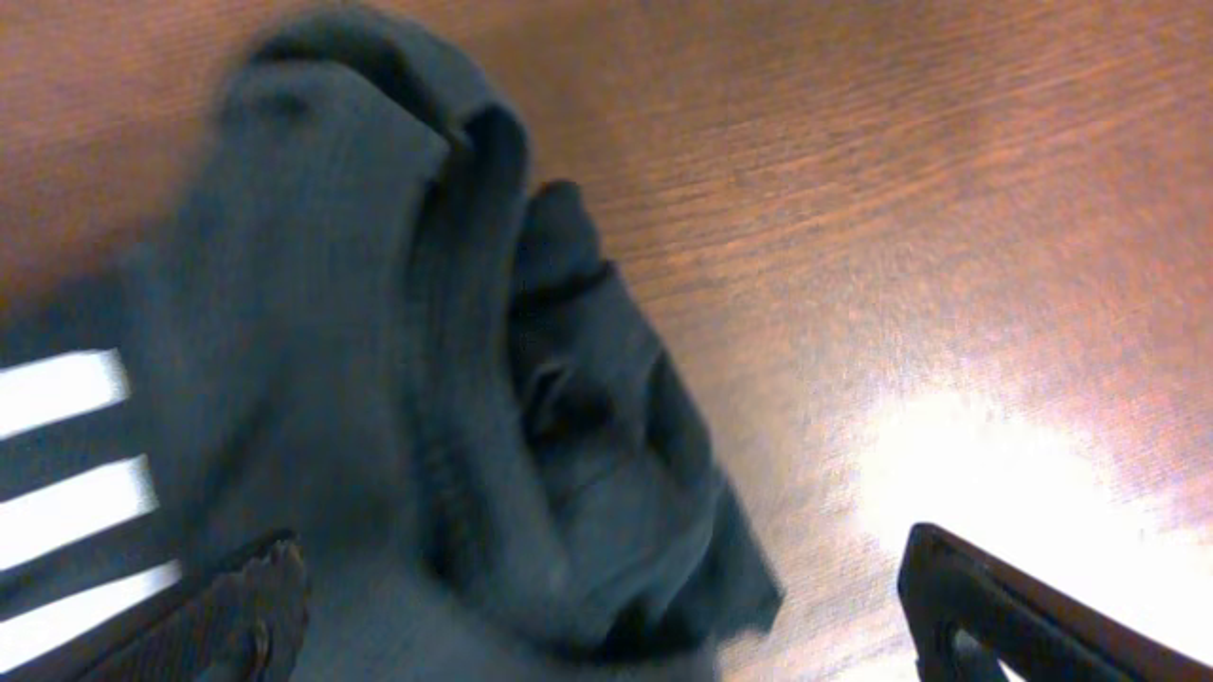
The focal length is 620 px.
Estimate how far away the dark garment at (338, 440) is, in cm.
17.6
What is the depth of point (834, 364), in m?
0.218
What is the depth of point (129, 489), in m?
0.169
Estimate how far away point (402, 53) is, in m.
0.175
